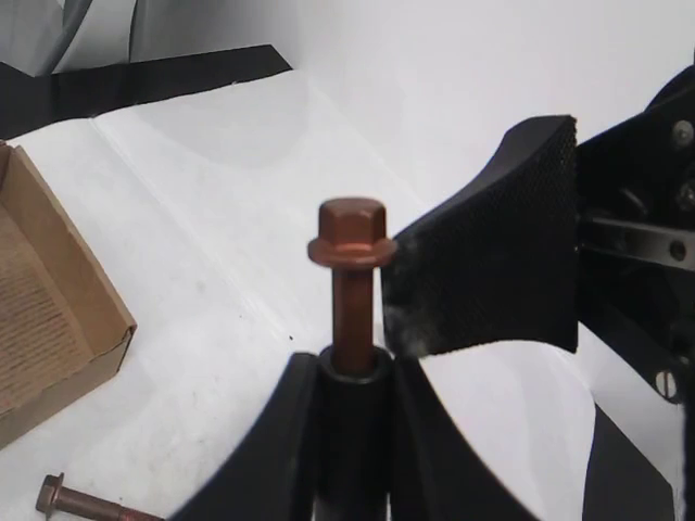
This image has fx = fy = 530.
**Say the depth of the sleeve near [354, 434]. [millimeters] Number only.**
98

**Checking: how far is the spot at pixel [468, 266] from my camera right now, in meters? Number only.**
0.11

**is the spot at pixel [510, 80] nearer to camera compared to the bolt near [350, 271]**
No.

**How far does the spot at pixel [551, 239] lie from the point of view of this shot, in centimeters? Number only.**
12

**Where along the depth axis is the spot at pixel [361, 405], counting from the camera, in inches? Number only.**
4

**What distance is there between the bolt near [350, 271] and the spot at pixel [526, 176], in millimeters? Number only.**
47

